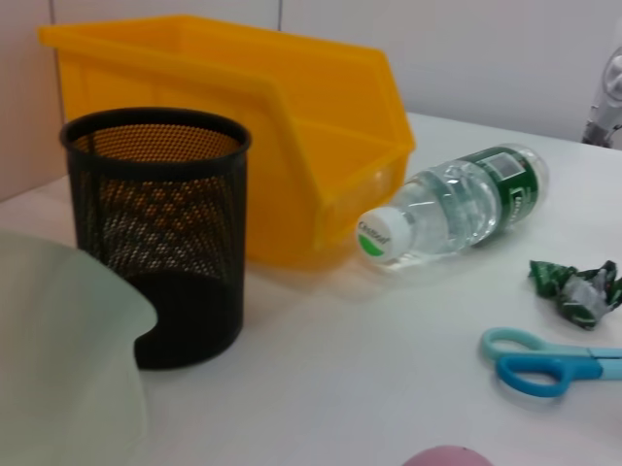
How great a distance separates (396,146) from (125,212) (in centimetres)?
21.2

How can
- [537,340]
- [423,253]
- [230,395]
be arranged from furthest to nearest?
[423,253]
[537,340]
[230,395]

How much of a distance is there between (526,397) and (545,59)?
53.4cm

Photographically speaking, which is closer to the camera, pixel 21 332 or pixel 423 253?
pixel 21 332

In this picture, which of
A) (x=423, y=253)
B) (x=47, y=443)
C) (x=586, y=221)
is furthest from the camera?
(x=586, y=221)

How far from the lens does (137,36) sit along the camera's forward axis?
441mm

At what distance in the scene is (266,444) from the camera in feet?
0.789

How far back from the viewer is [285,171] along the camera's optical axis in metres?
0.309

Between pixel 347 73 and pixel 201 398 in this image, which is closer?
pixel 201 398

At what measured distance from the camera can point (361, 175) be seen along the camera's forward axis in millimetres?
351

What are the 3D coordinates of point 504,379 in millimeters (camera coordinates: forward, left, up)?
(285, -96, -69)

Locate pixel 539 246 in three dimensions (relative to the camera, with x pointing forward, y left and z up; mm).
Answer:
(426, -168, -8)

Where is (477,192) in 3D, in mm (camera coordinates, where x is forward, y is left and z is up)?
(380, -111, 27)

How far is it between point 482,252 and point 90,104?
0.920ft

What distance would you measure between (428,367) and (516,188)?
0.548 ft

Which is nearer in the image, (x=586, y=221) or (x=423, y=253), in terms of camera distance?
(x=423, y=253)

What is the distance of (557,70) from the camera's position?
2.293 ft

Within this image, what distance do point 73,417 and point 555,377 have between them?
221 mm

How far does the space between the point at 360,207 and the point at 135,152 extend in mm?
140

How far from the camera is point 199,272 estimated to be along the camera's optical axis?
0.267 meters

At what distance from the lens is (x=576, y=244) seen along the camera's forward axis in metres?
0.434

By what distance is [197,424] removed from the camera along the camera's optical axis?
247 mm

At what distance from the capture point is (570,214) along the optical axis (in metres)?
0.485
